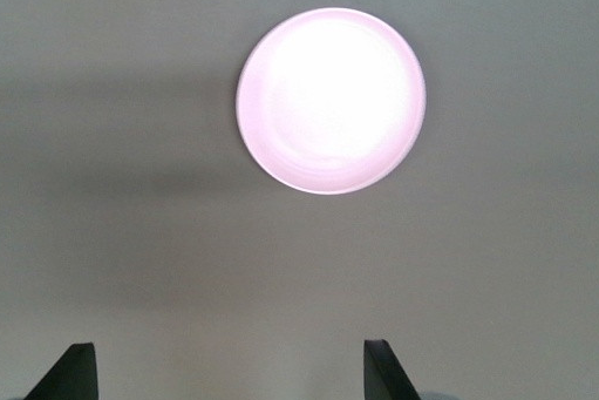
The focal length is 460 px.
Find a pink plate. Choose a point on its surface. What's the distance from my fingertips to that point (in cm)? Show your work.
Where the fingertips would meet: pixel (230, 349), depth ≈ 16.4 cm
Pink plate: pixel (332, 87), depth ≈ 49.2 cm
Ahead = object depth - fingertip depth = 49.2 - 16.4 = 32.8 cm
Right of the fingertips ≈ 8.9 cm
Down from the fingertips ≈ -16.4 cm
Total distance = √(ahead² + right² + down²) = √(32.8² + 8.9² + (-16.4)²) = 37.7 cm
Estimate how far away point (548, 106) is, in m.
0.505
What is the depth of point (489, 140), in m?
0.517
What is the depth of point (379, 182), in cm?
53.4
